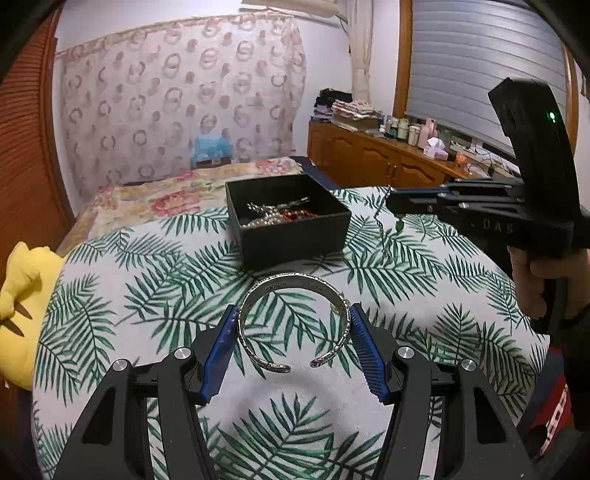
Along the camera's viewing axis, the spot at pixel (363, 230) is 13.1in out.
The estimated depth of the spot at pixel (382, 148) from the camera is 54.4in.
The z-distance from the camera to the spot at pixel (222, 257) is 10.5in.
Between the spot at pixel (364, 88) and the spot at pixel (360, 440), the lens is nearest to the spot at pixel (360, 440).
